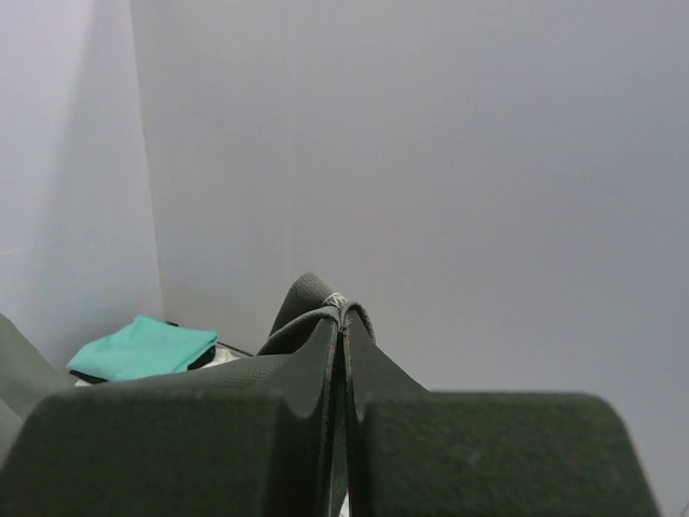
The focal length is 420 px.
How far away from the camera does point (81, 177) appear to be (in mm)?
852

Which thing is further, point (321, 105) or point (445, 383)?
point (445, 383)

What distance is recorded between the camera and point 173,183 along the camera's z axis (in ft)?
3.218

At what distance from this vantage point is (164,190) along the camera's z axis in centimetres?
100.3

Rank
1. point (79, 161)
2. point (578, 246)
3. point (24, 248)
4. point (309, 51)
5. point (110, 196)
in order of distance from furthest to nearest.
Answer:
1. point (110, 196)
2. point (79, 161)
3. point (24, 248)
4. point (309, 51)
5. point (578, 246)

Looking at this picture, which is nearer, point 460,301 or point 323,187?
point 460,301

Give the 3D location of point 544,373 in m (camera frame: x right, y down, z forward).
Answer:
(0.346, 0.191, 0.730)

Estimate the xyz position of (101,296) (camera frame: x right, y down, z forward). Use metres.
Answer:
(-0.561, 0.077, 0.968)

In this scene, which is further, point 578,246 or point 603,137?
point 578,246

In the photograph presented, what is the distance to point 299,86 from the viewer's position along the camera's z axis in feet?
2.499

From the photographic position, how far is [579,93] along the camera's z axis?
0.572m

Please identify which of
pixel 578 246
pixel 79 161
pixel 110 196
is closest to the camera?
pixel 578 246

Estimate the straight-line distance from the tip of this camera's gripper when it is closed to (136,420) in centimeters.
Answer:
11.8

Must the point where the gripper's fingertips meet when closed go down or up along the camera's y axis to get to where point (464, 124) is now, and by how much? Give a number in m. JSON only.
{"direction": "up", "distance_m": 0.235}

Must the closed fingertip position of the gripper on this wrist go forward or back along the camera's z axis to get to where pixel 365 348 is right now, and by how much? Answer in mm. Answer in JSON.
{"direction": "back", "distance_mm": 45}

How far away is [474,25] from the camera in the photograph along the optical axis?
604 mm

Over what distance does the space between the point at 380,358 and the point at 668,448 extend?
82.2 centimetres

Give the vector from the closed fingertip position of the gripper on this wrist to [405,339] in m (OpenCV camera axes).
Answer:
(0.121, 0.133, 0.692)

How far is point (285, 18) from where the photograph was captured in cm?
73.0

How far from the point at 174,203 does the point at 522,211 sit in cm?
76.7

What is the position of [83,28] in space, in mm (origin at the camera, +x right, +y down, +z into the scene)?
(-489, -439, 783)

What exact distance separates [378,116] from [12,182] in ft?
2.145

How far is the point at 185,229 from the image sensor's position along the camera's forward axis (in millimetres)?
1021

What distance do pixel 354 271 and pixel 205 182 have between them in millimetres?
398

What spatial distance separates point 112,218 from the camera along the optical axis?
94.0cm

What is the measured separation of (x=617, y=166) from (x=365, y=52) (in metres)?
0.418

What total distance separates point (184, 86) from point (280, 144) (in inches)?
10.00
